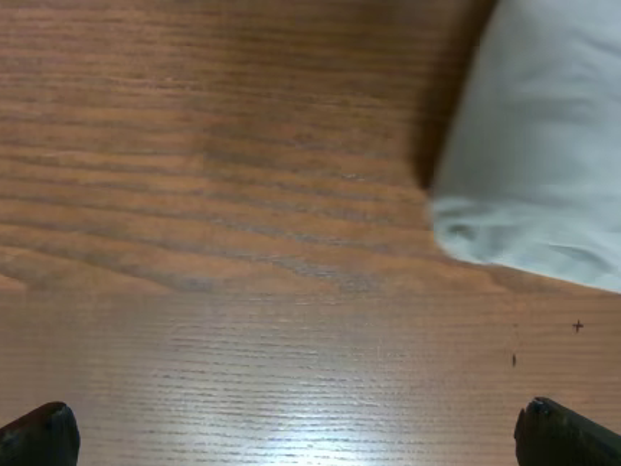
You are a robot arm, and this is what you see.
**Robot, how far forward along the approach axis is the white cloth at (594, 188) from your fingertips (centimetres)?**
16.7 cm

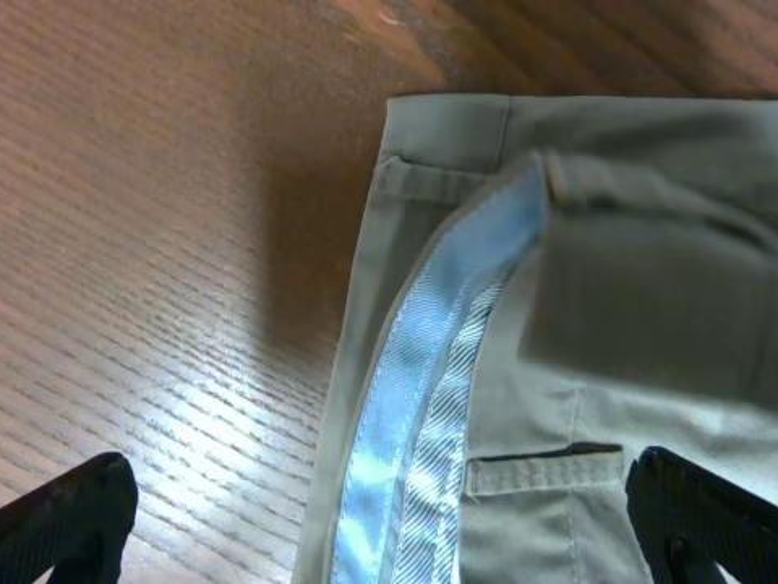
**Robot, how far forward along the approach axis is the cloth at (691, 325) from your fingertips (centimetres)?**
8.4 cm

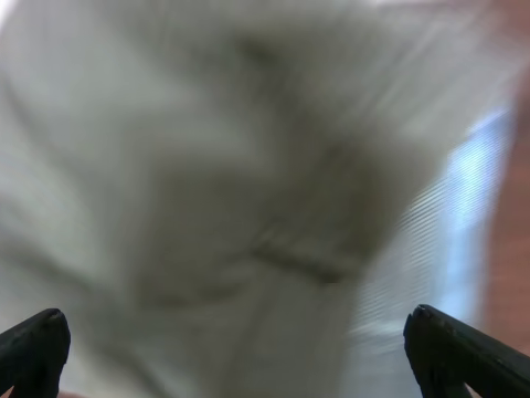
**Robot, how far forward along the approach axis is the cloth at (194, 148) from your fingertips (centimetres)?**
11.4 cm

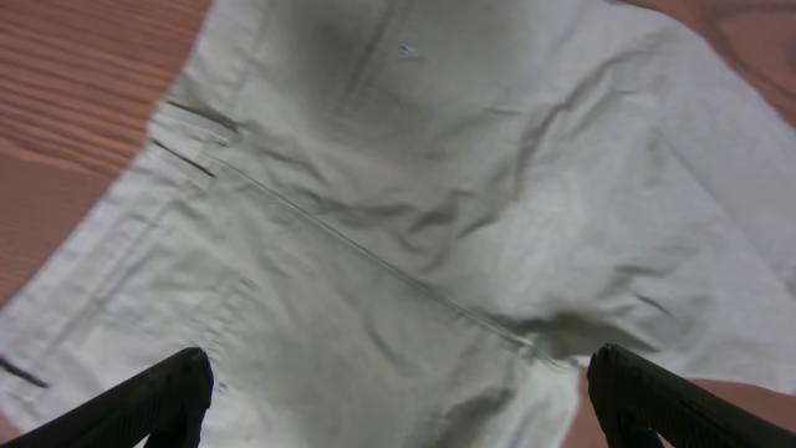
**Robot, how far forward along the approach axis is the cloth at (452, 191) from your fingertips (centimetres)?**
22.2 cm

